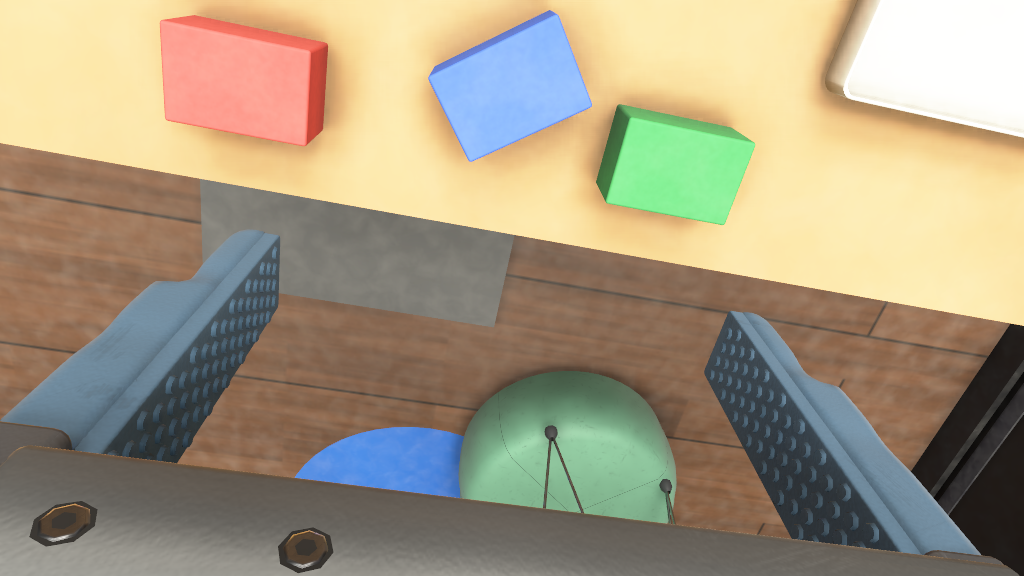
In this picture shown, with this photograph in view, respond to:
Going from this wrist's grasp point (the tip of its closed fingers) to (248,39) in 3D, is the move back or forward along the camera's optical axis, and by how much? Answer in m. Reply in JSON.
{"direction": "forward", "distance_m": 0.198}

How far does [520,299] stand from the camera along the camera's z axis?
1399 millimetres

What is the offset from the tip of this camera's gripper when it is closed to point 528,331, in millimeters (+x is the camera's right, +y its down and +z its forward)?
(40, 98, 1287)

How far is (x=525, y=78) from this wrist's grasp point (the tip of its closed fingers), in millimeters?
249

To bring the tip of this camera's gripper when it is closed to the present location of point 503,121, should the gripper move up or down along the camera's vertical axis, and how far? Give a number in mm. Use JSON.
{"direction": "up", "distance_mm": 108}

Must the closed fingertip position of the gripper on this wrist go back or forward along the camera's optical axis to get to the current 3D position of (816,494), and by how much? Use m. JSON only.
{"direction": "back", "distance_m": 0.044}

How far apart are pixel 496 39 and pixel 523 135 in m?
0.06

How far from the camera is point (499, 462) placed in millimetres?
1347

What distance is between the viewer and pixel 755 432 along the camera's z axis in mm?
133

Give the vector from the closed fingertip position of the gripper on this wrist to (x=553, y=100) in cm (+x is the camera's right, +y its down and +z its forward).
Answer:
(2.7, -12.0, 21.9)

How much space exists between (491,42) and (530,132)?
59 mm

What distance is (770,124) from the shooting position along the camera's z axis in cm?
42.7

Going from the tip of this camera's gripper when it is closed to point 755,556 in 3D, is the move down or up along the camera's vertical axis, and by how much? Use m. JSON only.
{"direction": "down", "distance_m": 0.024}

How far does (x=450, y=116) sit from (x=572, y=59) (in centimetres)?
8.1

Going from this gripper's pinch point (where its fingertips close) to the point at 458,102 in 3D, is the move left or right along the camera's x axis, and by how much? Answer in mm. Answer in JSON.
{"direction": "left", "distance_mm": 31}

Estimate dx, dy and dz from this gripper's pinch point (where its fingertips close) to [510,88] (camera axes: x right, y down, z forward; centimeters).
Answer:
(0.0, -12.6, 21.5)

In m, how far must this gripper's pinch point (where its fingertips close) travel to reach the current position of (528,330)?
1.29

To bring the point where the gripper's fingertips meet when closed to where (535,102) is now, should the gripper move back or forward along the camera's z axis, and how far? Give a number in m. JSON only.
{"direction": "forward", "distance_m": 0.219}

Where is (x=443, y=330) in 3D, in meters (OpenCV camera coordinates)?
(-0.162, 0.100, 1.431)

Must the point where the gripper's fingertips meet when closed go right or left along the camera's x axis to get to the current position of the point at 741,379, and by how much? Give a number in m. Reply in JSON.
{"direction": "right", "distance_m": 0.055}
